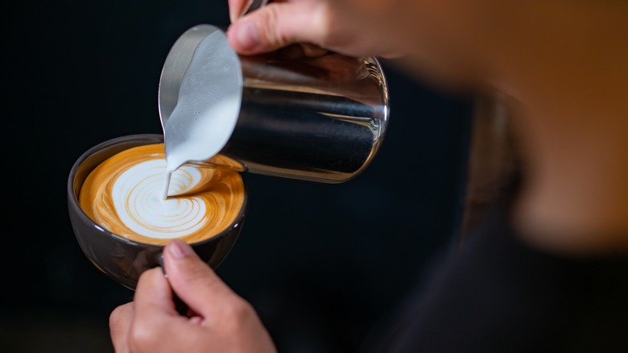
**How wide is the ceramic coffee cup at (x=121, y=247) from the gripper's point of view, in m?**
0.087

